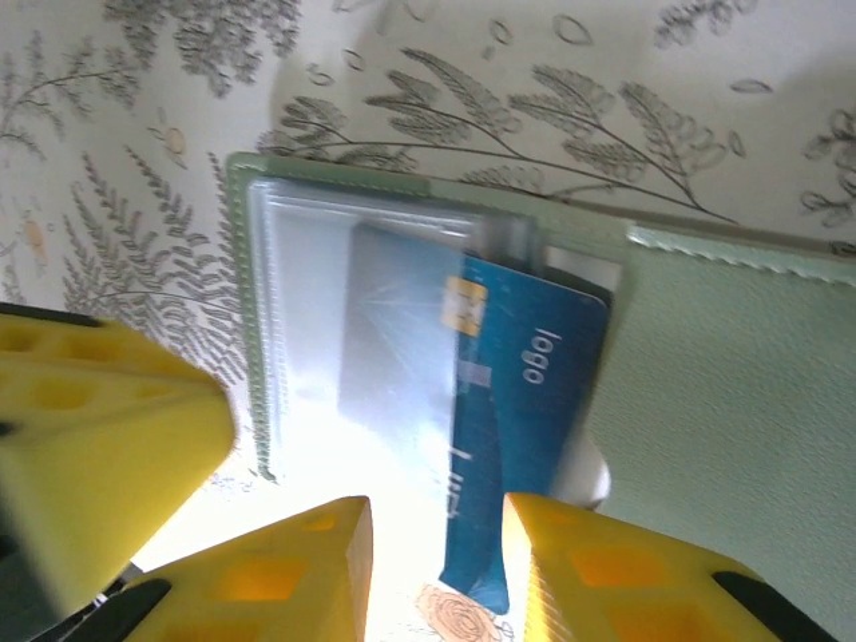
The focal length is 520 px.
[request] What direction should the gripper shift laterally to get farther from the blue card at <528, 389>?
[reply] Left
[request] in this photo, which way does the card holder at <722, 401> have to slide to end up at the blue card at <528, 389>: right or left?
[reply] Left
